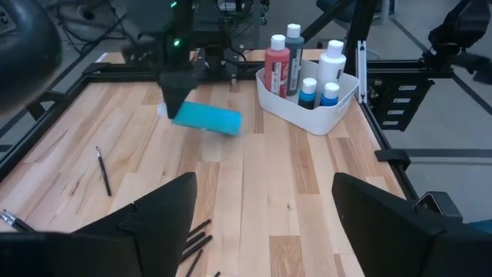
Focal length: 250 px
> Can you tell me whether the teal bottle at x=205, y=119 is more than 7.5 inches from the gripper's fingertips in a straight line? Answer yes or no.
yes
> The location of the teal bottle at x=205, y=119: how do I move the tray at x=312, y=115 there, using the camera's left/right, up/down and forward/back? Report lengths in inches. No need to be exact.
left 8 inches, down 0 inches and back 1 inch
